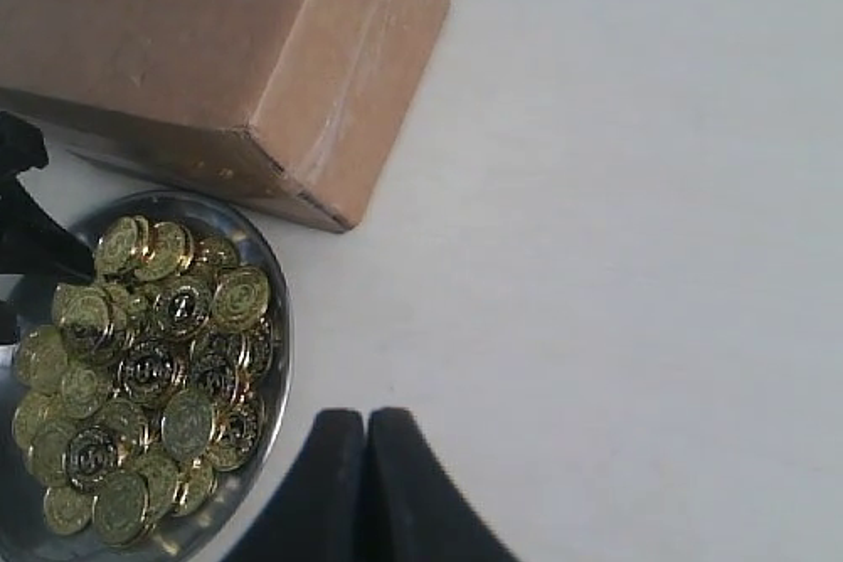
Query: From where the fingers are now, what move reaches the box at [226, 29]? Give all three directions.
Result: left 2.1 inches, then up 1.3 inches, then forward 10.1 inches
